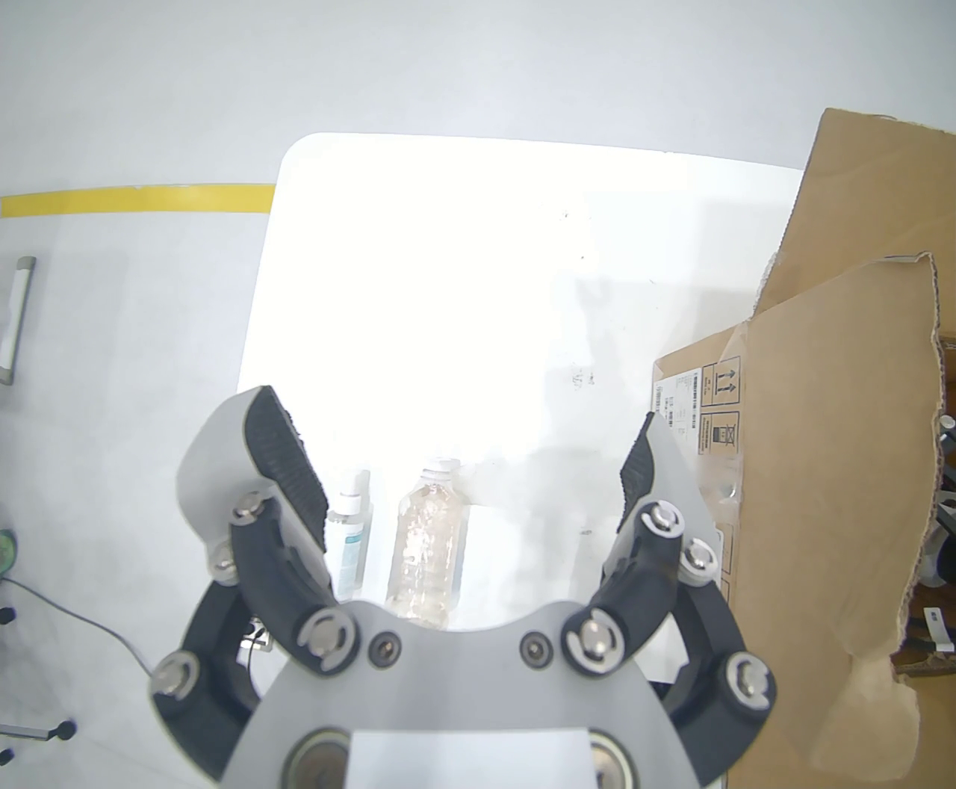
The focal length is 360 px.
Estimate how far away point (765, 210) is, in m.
0.389
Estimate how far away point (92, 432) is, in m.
1.120
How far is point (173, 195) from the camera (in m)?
1.161
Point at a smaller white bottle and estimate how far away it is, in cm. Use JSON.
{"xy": [343, 521], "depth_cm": 37.8}
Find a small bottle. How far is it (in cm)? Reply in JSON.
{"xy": [429, 513], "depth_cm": 37.6}
